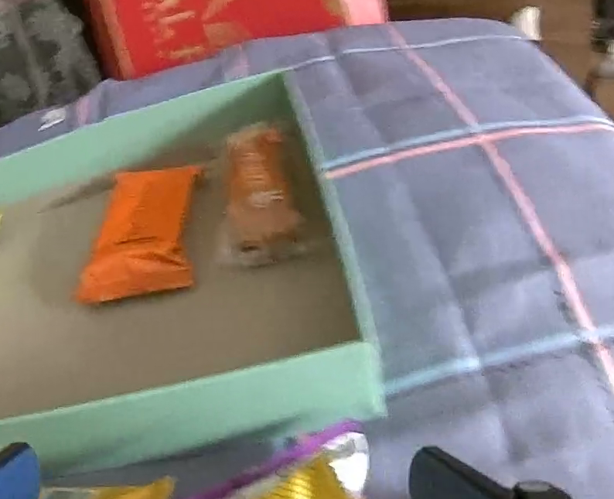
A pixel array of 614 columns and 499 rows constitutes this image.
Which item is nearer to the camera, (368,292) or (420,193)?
(368,292)

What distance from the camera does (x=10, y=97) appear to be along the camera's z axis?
1.040 metres

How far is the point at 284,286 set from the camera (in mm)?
314

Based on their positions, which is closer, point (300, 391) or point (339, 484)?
point (339, 484)

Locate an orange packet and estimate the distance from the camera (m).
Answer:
[140,234], 0.337 m

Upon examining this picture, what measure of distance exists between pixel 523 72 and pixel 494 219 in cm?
20.3

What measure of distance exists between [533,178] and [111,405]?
284 mm

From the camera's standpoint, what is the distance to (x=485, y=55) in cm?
48.7

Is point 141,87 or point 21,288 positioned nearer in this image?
point 21,288

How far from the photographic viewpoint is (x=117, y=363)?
0.299 meters

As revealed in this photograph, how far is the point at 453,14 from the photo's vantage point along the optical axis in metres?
0.689

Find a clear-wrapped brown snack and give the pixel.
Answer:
[264,196]

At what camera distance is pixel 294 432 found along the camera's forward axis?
25.1 centimetres

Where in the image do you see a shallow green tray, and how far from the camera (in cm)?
(78, 420), 22.0 cm

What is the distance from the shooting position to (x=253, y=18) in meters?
0.630

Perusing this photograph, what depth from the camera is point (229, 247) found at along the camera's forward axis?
319 millimetres

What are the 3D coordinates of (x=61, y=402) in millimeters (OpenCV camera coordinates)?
(-134, 83, 286)

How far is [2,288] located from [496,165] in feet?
1.136

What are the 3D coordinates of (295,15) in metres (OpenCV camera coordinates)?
(-0.006, -0.269, 0.626)

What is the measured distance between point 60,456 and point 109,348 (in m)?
0.079
